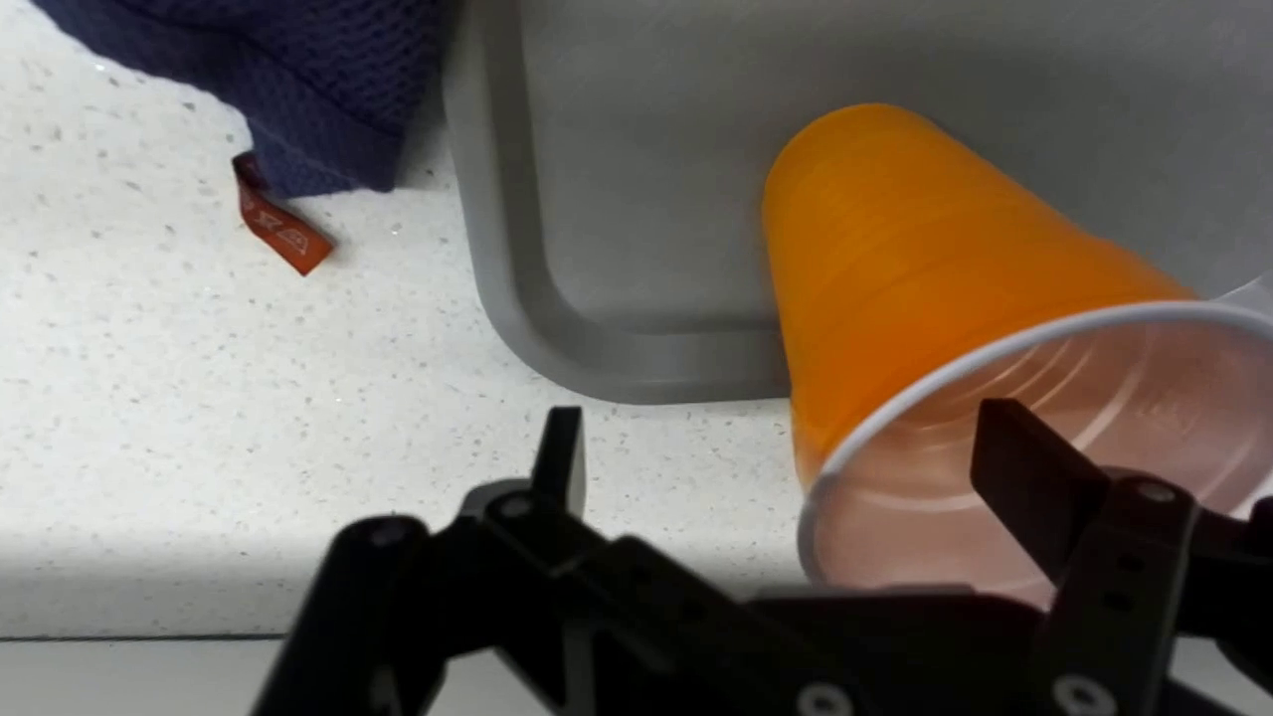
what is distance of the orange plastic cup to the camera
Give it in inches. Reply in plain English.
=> From the viewpoint of this photo, the orange plastic cup is 5.6 inches away.
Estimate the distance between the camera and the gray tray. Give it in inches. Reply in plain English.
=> The z-distance from the camera to the gray tray is 8.3 inches.
